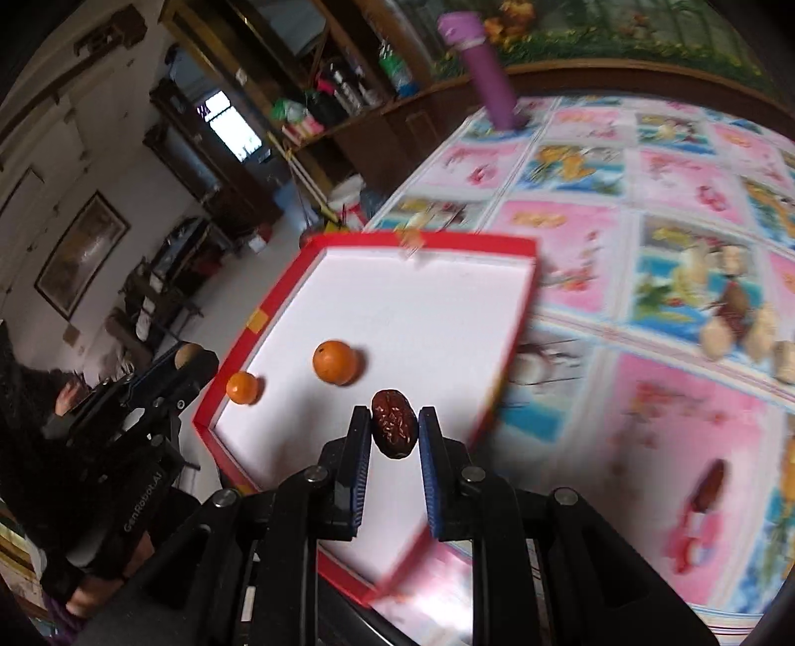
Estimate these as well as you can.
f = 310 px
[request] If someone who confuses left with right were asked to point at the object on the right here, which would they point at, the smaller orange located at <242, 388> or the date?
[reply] The smaller orange
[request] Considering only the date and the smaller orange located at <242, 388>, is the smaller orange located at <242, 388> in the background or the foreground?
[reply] The background
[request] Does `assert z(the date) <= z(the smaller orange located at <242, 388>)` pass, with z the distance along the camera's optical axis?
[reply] Yes
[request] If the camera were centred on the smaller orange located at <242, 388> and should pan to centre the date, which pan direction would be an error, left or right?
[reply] Left
